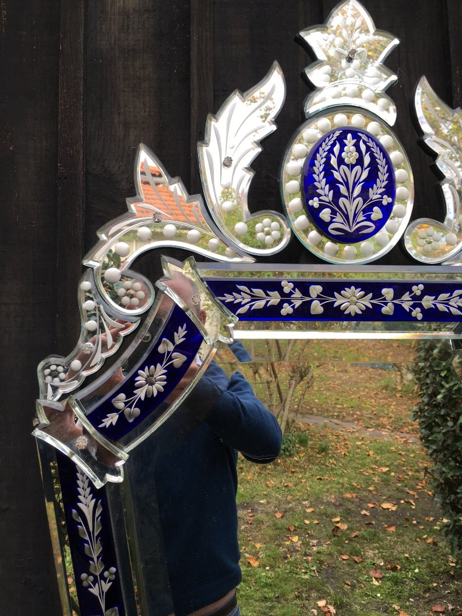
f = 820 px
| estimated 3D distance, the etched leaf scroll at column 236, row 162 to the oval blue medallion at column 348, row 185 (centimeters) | 16 |
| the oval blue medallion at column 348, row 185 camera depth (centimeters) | 117 |
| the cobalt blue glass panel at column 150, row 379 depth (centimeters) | 111 |
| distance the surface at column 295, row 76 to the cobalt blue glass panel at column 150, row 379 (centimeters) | 57 |
